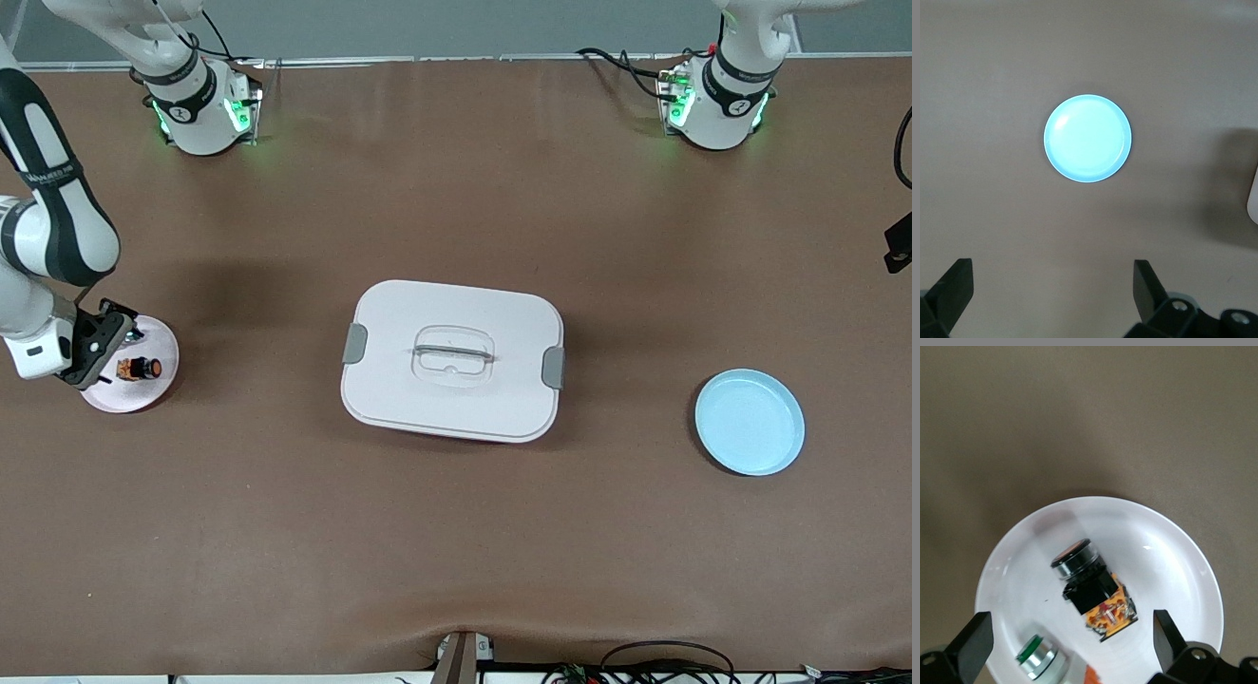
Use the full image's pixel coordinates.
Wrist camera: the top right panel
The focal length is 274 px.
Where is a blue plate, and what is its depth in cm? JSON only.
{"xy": [1088, 138], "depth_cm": 59.0}
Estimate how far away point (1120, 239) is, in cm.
62.2
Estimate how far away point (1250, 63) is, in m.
0.56
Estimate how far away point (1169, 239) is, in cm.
61.5
